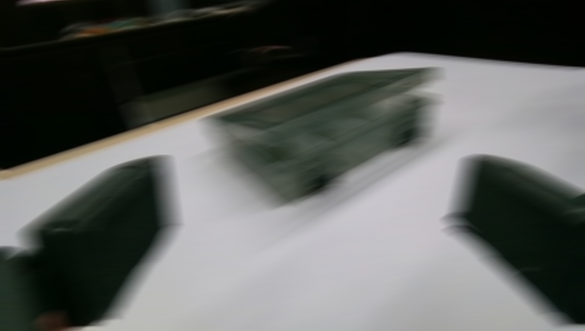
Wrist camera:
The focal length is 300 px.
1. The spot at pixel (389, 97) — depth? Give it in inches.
10.7
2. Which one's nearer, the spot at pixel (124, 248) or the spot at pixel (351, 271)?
spot at pixel (124, 248)
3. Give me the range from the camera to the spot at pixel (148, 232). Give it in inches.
3.1
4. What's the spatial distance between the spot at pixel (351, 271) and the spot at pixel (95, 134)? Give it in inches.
72.3
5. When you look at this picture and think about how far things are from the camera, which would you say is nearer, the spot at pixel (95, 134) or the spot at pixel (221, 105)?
spot at pixel (221, 105)
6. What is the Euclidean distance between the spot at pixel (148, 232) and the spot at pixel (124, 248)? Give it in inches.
0.4
